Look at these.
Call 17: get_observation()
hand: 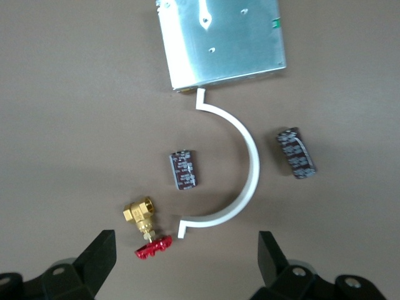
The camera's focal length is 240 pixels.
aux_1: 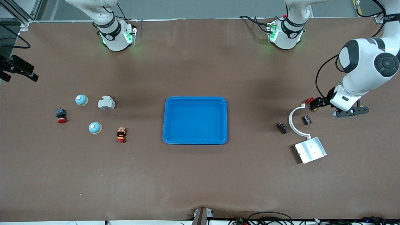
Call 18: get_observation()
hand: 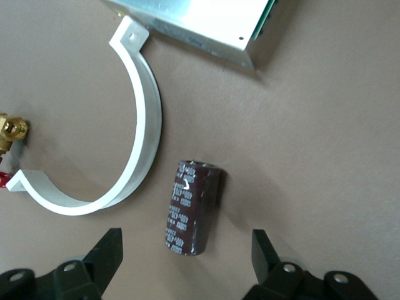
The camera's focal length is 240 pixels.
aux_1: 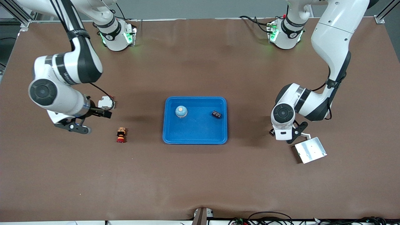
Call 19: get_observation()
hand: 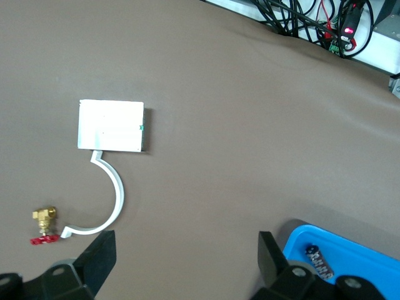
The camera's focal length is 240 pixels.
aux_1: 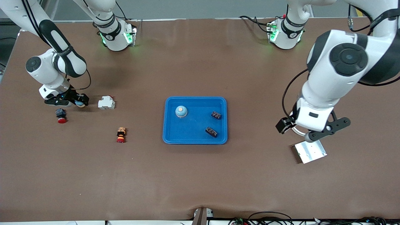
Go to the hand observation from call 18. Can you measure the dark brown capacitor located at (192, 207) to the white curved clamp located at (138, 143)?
6.1 centimeters
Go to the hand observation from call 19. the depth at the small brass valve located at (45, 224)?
50.6 centimeters
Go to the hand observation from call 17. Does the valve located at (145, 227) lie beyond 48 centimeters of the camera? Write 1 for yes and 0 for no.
0
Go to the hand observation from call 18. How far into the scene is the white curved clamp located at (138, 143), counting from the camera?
17.8 centimeters
